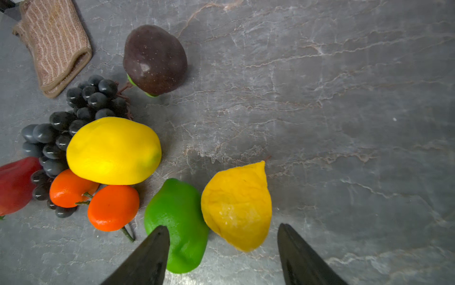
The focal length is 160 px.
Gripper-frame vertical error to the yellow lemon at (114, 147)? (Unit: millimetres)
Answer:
24 mm up.
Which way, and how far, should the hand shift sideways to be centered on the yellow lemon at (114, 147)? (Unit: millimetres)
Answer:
87 mm left.
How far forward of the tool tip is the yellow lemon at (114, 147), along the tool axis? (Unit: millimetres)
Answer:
54 mm.
